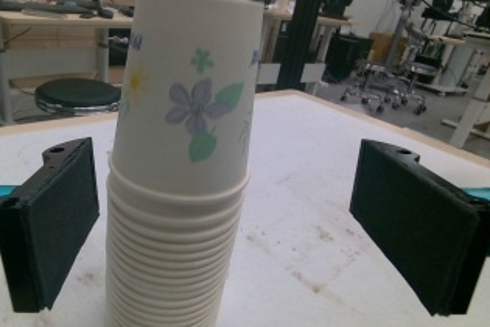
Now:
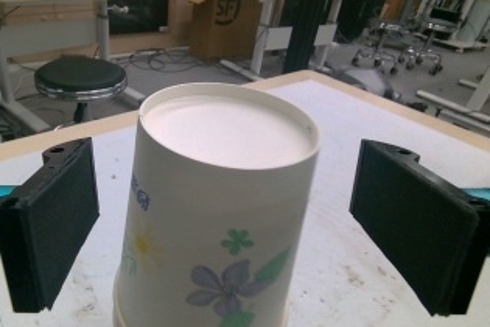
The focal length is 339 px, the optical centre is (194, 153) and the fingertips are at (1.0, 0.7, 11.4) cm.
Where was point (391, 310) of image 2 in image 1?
[356, 259]
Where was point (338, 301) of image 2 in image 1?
[308, 250]
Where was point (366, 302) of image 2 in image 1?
[334, 252]
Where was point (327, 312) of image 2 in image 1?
[298, 257]
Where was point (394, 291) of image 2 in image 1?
[360, 246]
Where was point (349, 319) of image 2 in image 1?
[317, 263]
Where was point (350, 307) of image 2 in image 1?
[319, 255]
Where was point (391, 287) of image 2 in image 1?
[357, 243]
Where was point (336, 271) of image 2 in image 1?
[309, 230]
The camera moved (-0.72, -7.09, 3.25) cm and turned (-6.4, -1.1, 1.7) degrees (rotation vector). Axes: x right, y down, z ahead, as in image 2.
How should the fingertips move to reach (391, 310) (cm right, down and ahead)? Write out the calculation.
Match in image 1: (356, 259)
Lens distortion: small
Without the rotation = (356, 259) rotated by (6.4, 1.1, -1.7) degrees = (362, 215)
Disparity in y = 215 - 310 = -95 px
Pixels from centre = 215 - 153 = 62 px
Depth = (focal length × move down - pixels from centre × move ahead) / disparity = (339 × (-7.09) - 62 × 3.25) / (-95) = (-2403.51 - 201.5) / (-95) = -2605.01 / (-95) = 27.4 cm
Right of the camera ≈ 16.1 cm
Down from the camera ≈ 12.8 cm
Offset = (right, down, depth) - fingertips = (16.1, 12.8, 27.4) - (1.0, 0.7, 11.4) = (15.1, 12.1, 16.0) cm
If I closed now, would that point be between the fingertips? no
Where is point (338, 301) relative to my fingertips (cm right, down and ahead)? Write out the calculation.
Match in image 1: (308, 250)
Lens distortion: small
Without the rotation = (308, 250) rotated by (6.4, 1.1, -1.7) degrees = (315, 207)
Disparity in y = 207 - 301 = -94 px
Pixels from centre = 207 - 153 = 54 px
Depth = (focal length × move down - pixels from centre × move ahead) / disparity = (339 × (-7.09) - 54 × 3.25) / (-94) = (-2403.51 - 175.5) / (-94) = -2579.01 / (-94) = 27.4 cm
Right of the camera = (x - centre x) × depth / focal length = (338 - 194) × 27.4 / 339 = 11.6 cm
Down from the camera = (y - centre y) × depth / focal length = (301 - 153) × 27.4 / 339 = 12.0 cm
Offset = (right, down, depth) - fingertips = (11.6, 12.0, 27.4) - (1.0, 0.7, 11.4) = (10.6, 11.3, 16.0) cm
If I closed now, would that point be between the fingertips? no
